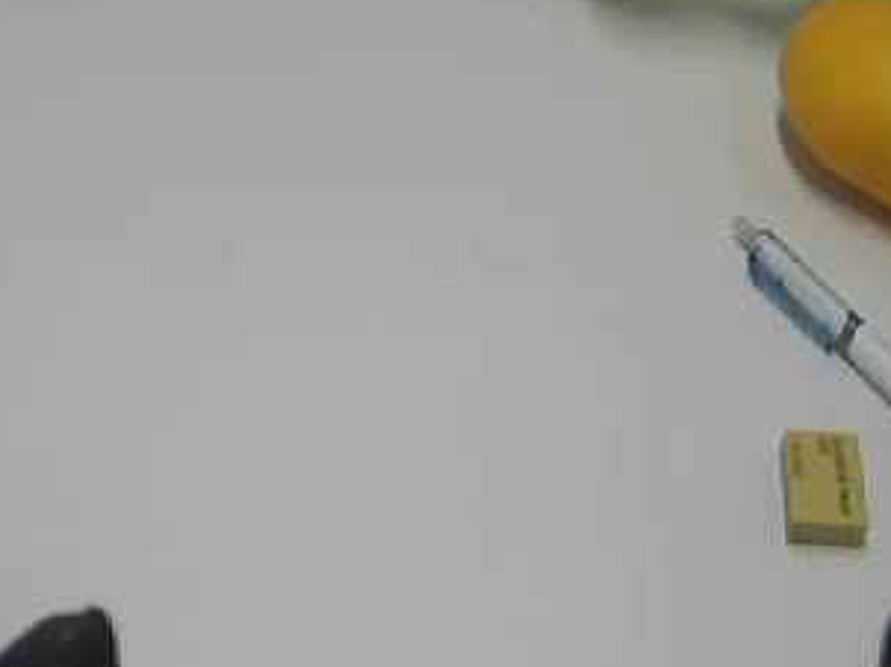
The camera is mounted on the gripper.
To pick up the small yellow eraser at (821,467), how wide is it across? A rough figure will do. 2 centimeters
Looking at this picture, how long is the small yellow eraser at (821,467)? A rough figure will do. 3 centimeters
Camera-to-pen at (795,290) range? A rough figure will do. 47 centimeters
